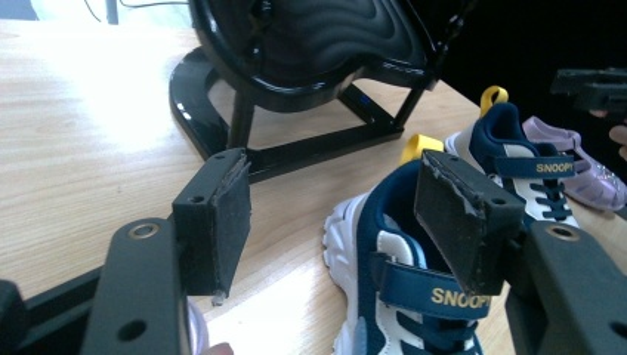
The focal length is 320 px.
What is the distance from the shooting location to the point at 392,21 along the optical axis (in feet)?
1.18

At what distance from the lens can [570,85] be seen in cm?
40.2

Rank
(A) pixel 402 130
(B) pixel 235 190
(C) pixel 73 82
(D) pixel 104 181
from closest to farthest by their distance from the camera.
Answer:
(B) pixel 235 190, (D) pixel 104 181, (C) pixel 73 82, (A) pixel 402 130

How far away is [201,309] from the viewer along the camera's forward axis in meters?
0.20

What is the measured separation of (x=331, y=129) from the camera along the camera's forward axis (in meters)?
0.40

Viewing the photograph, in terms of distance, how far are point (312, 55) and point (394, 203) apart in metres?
0.14

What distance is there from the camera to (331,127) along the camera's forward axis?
1.319 ft

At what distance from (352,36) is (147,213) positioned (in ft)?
0.79

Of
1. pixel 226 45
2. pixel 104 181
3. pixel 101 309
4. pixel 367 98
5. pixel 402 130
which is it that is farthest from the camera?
pixel 367 98

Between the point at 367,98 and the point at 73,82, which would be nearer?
the point at 73,82

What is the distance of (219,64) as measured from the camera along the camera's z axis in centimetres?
21.9

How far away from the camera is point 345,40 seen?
298 mm

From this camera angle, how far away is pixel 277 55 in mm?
247

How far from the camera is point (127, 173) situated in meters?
0.26

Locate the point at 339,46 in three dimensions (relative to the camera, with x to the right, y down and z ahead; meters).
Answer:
(0.025, -0.117, 0.287)

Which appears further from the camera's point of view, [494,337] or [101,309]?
[494,337]

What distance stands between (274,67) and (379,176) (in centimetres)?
18.0

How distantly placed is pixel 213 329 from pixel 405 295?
12.0 cm

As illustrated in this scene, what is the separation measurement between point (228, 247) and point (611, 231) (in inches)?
21.74

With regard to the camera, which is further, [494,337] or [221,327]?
[494,337]

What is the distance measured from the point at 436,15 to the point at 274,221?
324 millimetres

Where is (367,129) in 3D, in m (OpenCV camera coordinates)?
(0.070, -0.059, 0.401)

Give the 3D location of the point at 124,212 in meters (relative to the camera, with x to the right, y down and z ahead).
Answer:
(-0.138, 0.026, 0.235)
